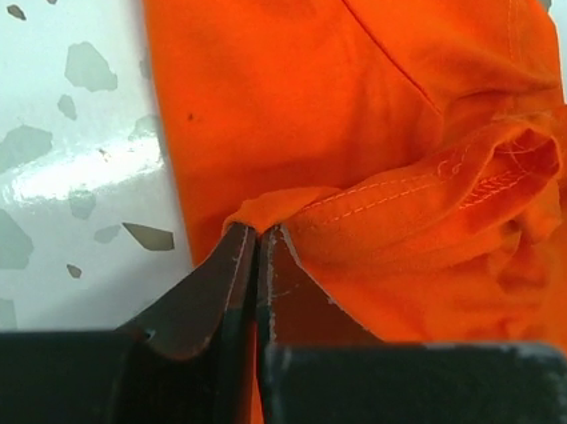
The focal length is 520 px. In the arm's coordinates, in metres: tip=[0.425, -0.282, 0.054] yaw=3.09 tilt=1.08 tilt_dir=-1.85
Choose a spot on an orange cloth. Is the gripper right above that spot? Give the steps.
Orange cloth: at (352, 39)
Spot straight below the gripper: (219, 233)
Gap right in the image: about 0.045 m
Gap up in the image: about 0.073 m
Image right, in the arm's axes = (cos(yaw), sin(yaw)) = (cos(3.09), sin(3.09)) = (-0.999, 0.052)
Image up, in the arm's axes = (-sin(yaw), cos(yaw)) = (-0.052, -0.999)
Move = gap right * image right + gap up * image up = 0.045 * (-0.999, 0.052) + 0.073 * (-0.052, -0.999) = (-0.049, -0.071) m
New position = tip + move = (0.425, -0.282) + (-0.049, -0.071) = (0.376, -0.353) m
Distance to move = sqrt((-0.049)^2 + (-0.071)^2) = 0.086 m
Lined up (within 0.02 m)? 0.086 >= 0.02, so no
